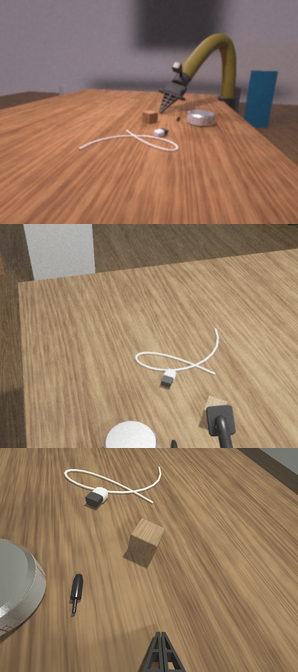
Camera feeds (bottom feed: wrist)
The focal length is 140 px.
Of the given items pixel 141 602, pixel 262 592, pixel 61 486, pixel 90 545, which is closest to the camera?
pixel 141 602

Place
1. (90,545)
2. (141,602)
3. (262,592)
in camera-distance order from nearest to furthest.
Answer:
(141,602)
(90,545)
(262,592)

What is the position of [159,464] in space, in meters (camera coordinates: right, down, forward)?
(0.027, -0.246, 0.371)

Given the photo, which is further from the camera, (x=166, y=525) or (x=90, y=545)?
(x=166, y=525)

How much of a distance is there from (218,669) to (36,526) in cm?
26.5

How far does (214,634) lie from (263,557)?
184mm

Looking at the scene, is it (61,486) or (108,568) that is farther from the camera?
(61,486)

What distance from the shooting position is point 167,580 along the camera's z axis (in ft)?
0.610

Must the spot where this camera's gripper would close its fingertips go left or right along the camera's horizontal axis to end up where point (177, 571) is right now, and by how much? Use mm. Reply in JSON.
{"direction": "right", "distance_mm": 27}

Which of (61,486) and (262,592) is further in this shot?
(61,486)

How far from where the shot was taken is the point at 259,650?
162mm

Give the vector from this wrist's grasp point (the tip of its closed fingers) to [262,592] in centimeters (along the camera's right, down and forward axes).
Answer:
(15.4, -2.7, 6.8)

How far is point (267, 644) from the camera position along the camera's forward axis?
0.169m

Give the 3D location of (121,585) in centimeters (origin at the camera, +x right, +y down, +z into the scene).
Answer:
(-3.2, 3.0, 16.9)

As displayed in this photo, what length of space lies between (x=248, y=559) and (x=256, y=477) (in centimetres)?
40.3

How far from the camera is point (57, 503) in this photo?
21.7 centimetres

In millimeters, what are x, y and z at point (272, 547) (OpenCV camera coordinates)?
(239, -24, 279)

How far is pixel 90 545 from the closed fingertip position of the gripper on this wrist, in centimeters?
13.7

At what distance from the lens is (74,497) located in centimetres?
23.3

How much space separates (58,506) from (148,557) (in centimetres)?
15.5

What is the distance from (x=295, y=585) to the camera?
23.4 cm

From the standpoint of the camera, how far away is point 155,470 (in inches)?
13.66

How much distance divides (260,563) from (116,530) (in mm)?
243

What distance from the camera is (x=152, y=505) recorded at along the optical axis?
267mm

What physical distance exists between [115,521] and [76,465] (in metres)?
0.168

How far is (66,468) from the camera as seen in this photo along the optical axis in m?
0.272
